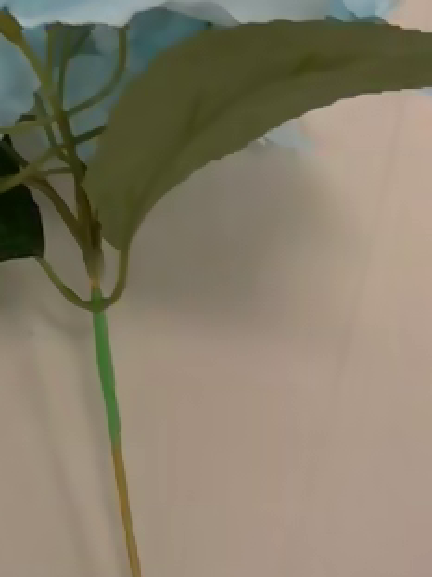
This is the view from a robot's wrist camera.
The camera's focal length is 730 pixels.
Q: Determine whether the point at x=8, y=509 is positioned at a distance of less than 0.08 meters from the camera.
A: no
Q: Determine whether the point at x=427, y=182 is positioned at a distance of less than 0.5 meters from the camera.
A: yes
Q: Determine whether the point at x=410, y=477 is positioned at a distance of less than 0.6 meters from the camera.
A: yes
